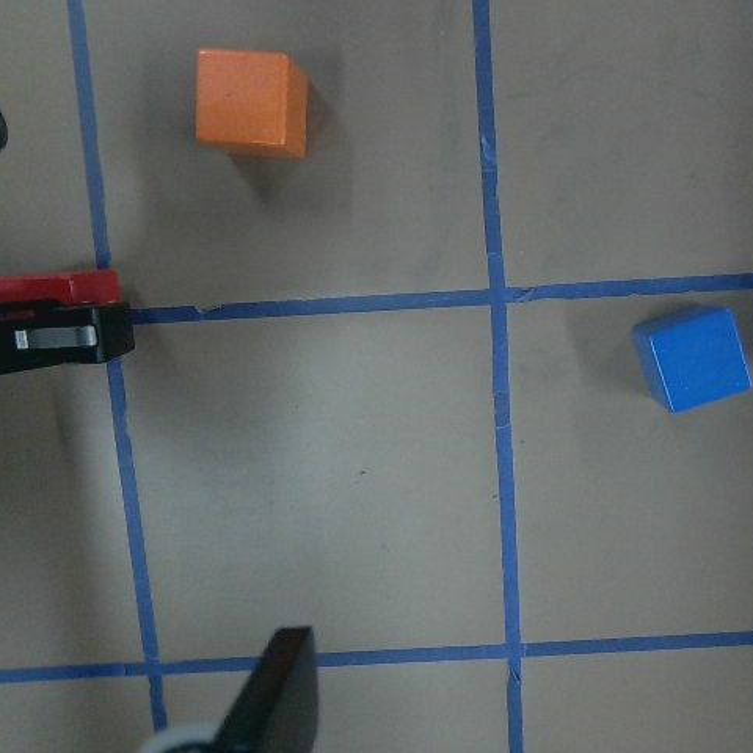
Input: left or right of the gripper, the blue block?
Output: right
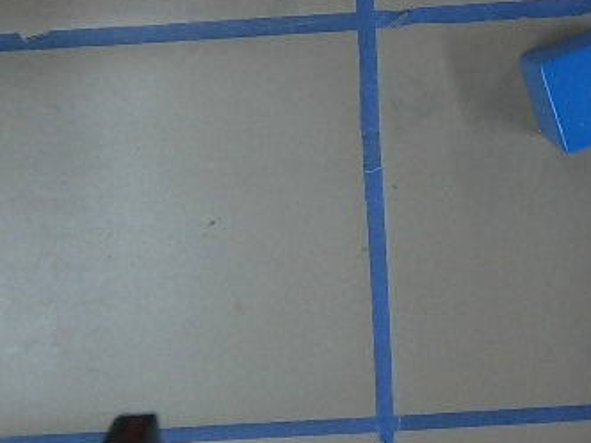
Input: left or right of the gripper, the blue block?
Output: right
